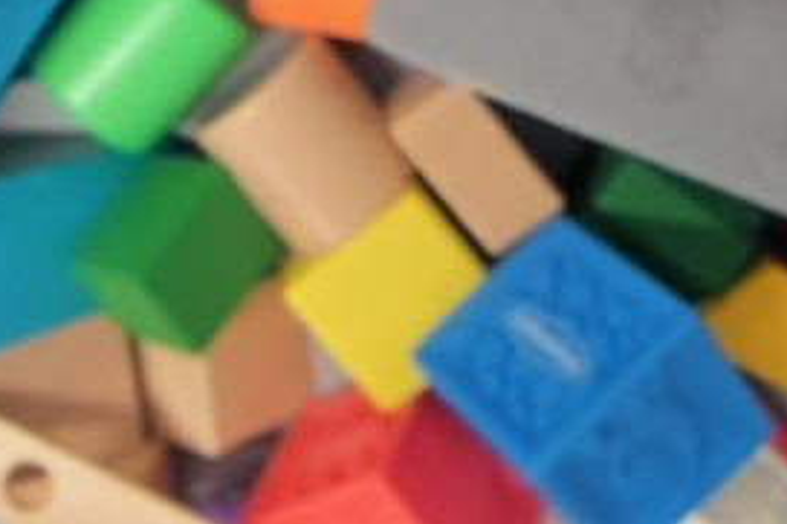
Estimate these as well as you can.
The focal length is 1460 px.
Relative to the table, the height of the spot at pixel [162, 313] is 2.4 cm.
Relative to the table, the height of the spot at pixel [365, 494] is 3.3 cm.
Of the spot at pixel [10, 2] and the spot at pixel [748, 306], the spot at pixel [748, 306] is lower.
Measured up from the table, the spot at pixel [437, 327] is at 2.0 cm.
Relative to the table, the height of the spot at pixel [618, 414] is 5.5 cm.
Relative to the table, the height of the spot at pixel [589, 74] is 3.6 cm.
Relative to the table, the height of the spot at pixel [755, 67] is 4.3 cm.
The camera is 37.3 cm above the table.
